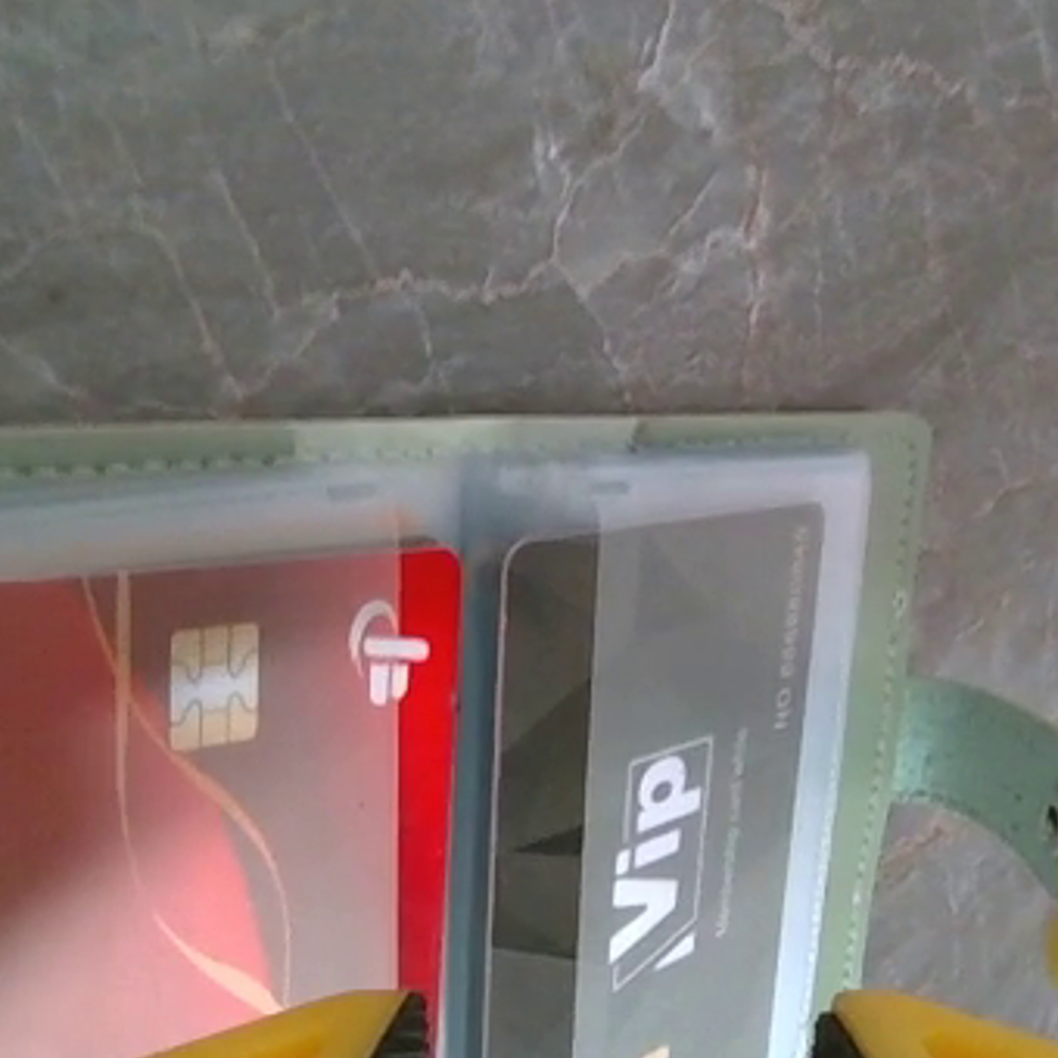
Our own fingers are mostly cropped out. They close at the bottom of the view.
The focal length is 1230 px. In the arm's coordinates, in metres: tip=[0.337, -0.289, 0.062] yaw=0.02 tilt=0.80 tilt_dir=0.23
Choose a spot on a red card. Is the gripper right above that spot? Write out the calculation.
Red card: pixel (126, 813)
Going straight down, the gripper lands at: (334, 862)
Offset right in the image: about -0.019 m
Offset up in the image: about 0.012 m
Image right, in the arm's axes = (cos(yaw), sin(yaw)) = (cos(0.02), sin(0.02)) = (1.000, 0.020)
Image up, in the arm's axes = (-sin(yaw), cos(yaw)) = (-0.020, 1.000)
Move = offset right * image right + offset up * image up = -0.019 * (1.000, 0.020) + 0.012 * (-0.020, 1.000) = (-0.019, 0.012) m
New position = tip + move = (0.337, -0.289) + (-0.019, 0.012) = (0.318, -0.277) m
Length of the move = sqrt((-0.019)^2 + 0.012^2) = 0.022 m
Lined up (within 0.02 m)? 0.022 >= 0.02, so no
